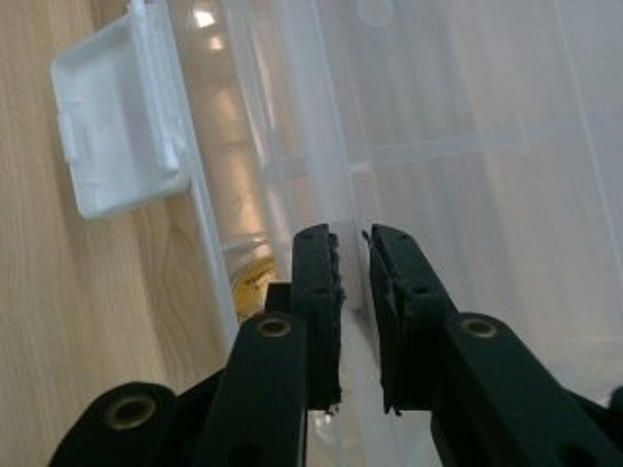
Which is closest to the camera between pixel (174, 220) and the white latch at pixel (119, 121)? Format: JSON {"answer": "white latch at pixel (119, 121)"}
